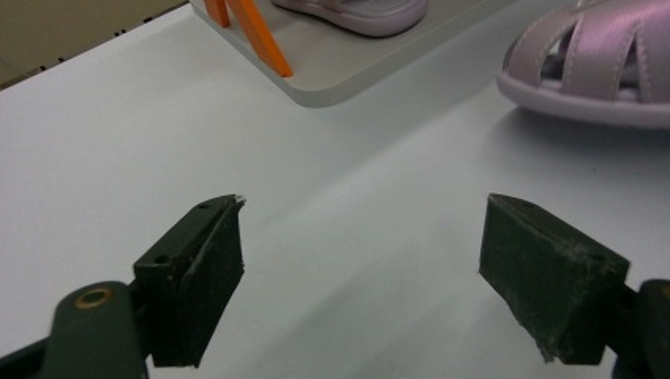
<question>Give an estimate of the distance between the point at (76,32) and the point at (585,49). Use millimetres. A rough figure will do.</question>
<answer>approx. 2119 mm</answer>
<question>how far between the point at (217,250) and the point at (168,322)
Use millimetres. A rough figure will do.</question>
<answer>approx. 19 mm</answer>
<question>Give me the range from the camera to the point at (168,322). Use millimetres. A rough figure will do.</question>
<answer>approx. 66 mm</answer>
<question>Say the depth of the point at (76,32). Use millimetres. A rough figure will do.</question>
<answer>approx. 1622 mm</answer>
